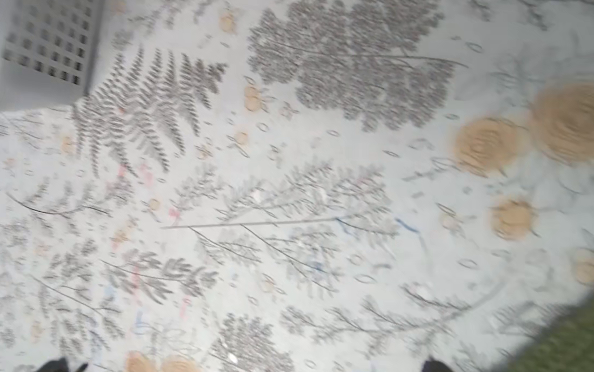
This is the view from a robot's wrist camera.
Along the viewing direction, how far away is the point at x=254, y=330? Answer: 251 mm
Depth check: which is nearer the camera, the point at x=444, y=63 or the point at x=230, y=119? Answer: the point at x=444, y=63
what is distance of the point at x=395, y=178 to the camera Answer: 228 mm
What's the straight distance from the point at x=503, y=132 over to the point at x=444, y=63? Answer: 47 mm
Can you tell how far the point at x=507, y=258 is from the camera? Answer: 213 mm
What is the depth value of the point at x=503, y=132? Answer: 214 mm
